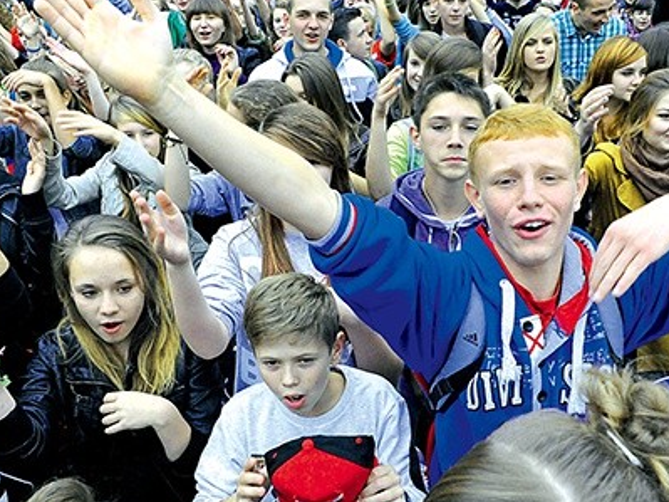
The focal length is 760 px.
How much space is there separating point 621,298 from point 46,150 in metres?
2.35

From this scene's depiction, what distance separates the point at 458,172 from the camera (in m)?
2.57

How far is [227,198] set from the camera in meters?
3.41

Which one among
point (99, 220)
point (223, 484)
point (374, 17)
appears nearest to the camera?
point (223, 484)

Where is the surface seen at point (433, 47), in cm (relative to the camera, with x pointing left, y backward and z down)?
(-54, -416, -110)

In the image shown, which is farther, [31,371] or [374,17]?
[374,17]

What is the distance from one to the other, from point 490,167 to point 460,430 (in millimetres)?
572

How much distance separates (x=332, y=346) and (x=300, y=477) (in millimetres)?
411

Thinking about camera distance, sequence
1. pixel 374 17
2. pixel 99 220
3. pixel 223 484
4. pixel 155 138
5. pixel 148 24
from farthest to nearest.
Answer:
1. pixel 374 17
2. pixel 155 138
3. pixel 99 220
4. pixel 223 484
5. pixel 148 24

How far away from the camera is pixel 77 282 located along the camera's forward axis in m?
2.21

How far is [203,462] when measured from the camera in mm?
1978

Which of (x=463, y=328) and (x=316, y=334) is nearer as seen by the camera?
(x=463, y=328)

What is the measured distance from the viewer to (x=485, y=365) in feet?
5.08

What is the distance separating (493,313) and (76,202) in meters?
2.29

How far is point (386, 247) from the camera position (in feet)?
4.58

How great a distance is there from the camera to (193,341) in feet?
6.89

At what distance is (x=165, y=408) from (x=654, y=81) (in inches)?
91.9

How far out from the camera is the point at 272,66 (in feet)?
16.0

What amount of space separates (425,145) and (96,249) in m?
1.20

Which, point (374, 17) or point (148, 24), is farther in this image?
point (374, 17)

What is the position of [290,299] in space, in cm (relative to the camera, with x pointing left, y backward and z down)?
(11, -202, 13)

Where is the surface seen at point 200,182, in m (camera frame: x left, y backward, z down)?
(0.59, -3.42, -0.30)

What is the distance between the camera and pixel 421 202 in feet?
8.69
